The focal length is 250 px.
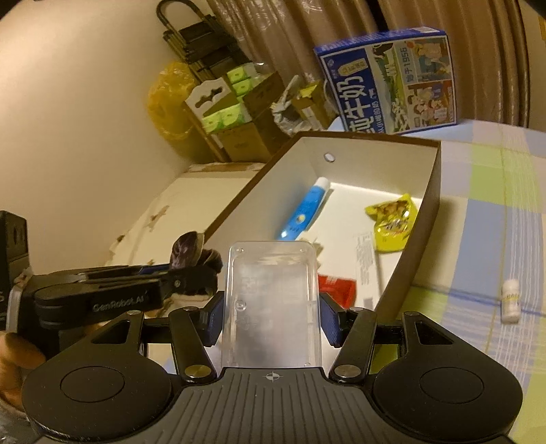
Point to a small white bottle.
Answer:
(510, 300)

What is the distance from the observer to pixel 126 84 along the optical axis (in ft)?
3.798

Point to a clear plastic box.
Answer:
(271, 300)

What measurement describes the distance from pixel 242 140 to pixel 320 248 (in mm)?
954

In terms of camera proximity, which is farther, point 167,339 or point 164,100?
point 164,100

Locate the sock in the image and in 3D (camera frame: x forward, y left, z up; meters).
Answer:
(188,250), at (0.204, 0.071, -0.013)

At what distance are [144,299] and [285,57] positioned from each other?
5.848 ft

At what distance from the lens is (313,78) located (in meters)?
1.463

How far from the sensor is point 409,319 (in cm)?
7.8

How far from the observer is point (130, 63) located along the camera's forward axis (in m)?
1.118

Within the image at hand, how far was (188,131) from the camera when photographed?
1374 millimetres

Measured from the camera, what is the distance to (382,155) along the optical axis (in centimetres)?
34.5

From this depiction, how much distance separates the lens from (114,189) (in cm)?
132.7

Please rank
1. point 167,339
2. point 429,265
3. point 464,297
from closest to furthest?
point 167,339 → point 464,297 → point 429,265

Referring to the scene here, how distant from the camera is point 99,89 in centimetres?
104.6

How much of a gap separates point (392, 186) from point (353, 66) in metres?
0.244

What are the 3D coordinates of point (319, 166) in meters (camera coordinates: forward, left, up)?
(0.457, -0.086, 0.128)

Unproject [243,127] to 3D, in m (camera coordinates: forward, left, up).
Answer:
(1.107, 0.139, 0.502)

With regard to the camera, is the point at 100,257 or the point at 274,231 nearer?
the point at 274,231

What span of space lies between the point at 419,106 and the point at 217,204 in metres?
0.937
